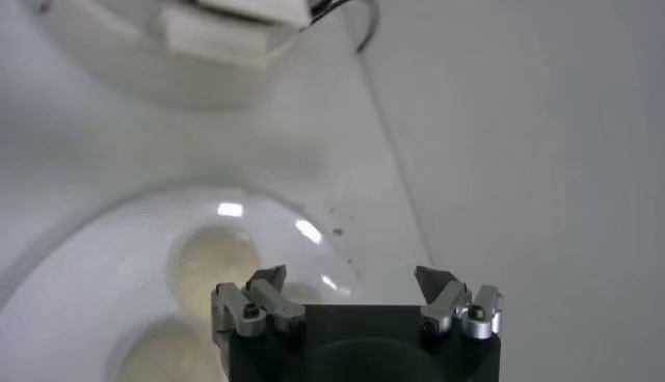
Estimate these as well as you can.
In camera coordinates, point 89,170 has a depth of 30 centimetres.
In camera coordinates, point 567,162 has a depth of 37 centimetres.
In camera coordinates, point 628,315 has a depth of 33 centimetres.
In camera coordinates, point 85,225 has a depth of 27 centimetres.
